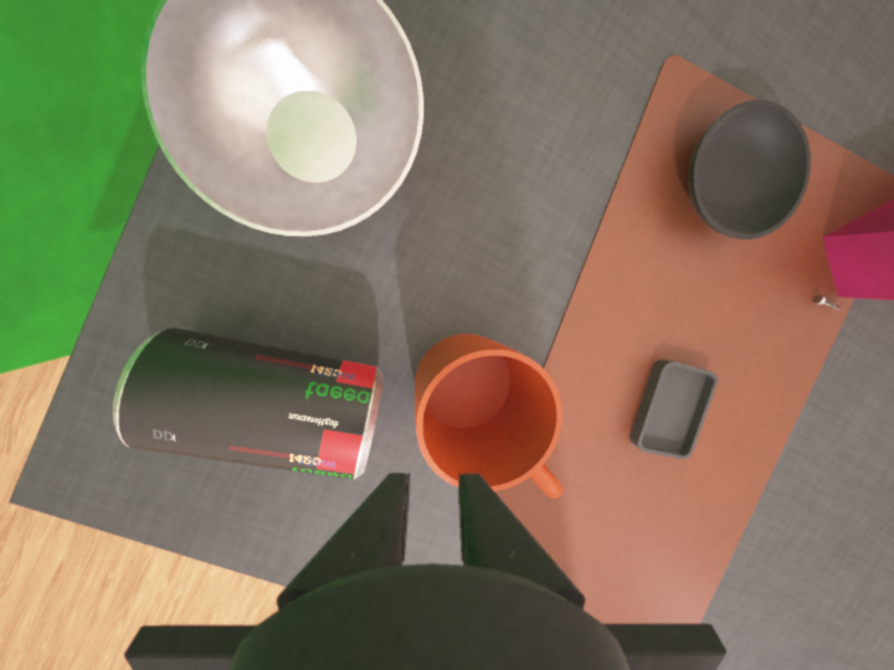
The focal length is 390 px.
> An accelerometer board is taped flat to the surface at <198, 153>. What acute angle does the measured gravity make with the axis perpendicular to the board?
64 degrees
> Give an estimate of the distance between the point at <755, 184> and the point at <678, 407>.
0.17 m
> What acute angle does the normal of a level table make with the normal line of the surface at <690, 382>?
0 degrees
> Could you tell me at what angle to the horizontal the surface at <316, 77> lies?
37 degrees
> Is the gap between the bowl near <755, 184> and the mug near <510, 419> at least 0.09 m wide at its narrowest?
yes
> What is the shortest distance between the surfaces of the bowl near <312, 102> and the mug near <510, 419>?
0.08 m
